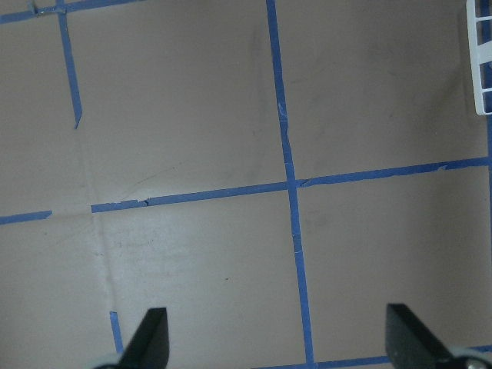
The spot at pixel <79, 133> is 0.0 cm above the tabletop.
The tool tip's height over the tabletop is 27.9 cm.
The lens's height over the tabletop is 43.0 cm.
